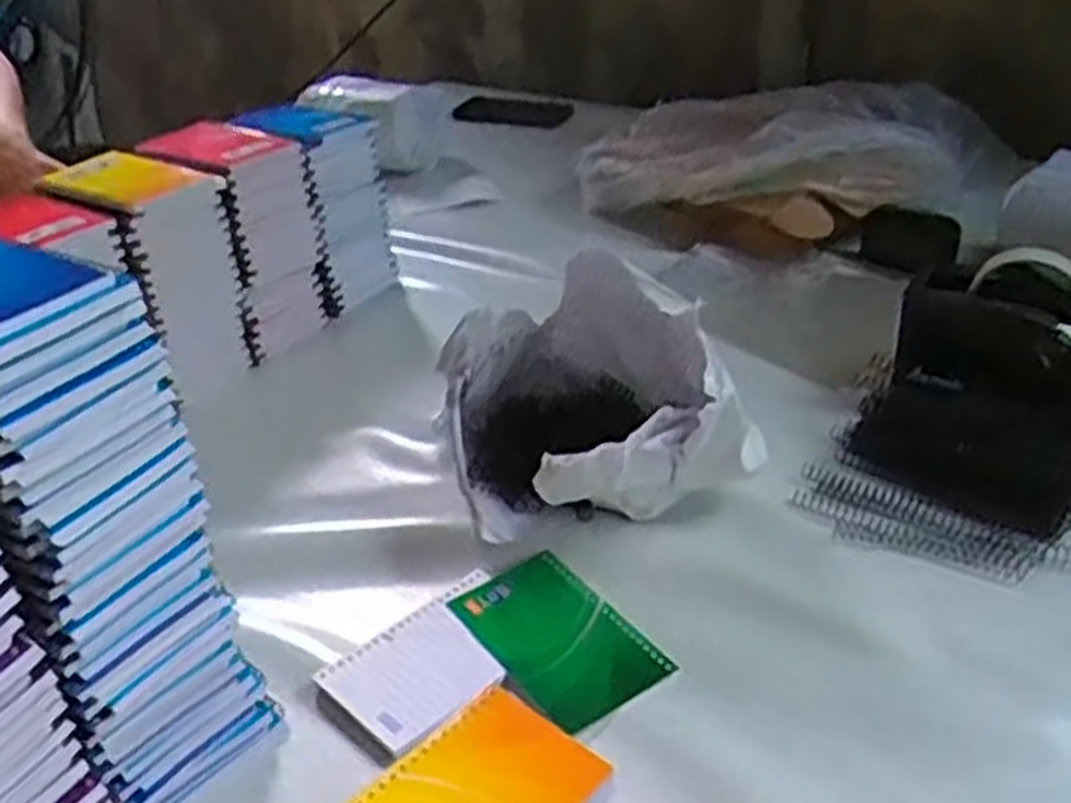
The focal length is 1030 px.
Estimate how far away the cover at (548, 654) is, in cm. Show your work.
Edges: (486, 580), (624, 706)
Physical size ≈ 11.1 cm
Size in pixels = √((624 - 486)² + (706 - 580)²) = 187 px
Depth = focal length · physical size / size in pixels = 1030 · 11.1 / 187 = 61.1 cm
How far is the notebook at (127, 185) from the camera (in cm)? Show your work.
Edges: (35, 186), (220, 179)
Physical size ≈ 15.1 cm
Size in pixels = √((220 - 35)² + (186 - 179)²) = 185 px
Depth = focal length · physical size / size in pixels = 1030 · 15.1 / 185 = 84.1 cm
